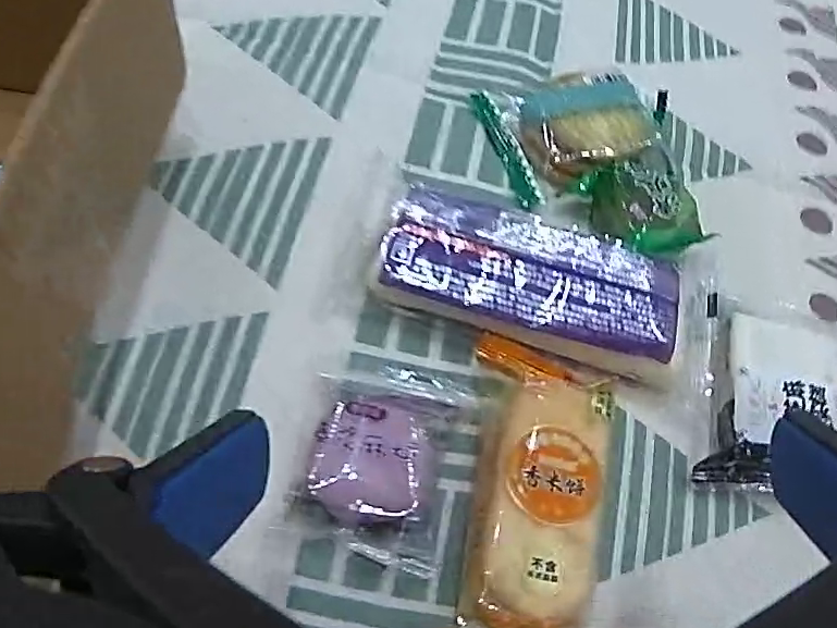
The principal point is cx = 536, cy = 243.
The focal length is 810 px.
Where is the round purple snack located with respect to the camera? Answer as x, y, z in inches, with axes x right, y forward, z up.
(-1.8, 8.7, -2.8)

